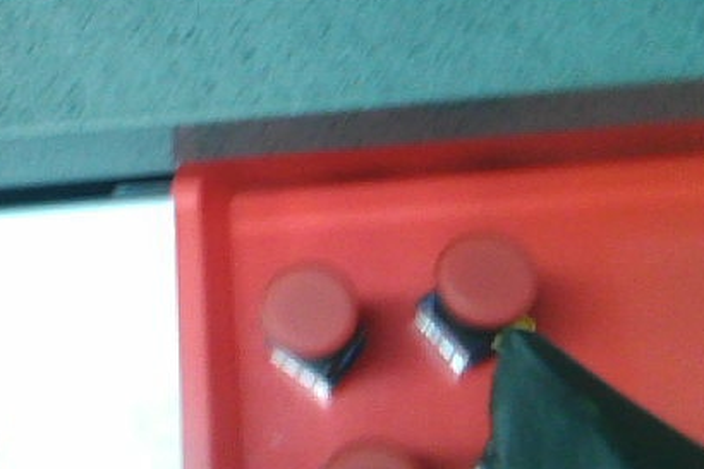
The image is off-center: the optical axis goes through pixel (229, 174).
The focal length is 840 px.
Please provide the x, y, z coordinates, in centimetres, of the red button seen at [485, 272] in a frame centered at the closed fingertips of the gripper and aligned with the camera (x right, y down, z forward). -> [9.4, 0.5, 20.5]
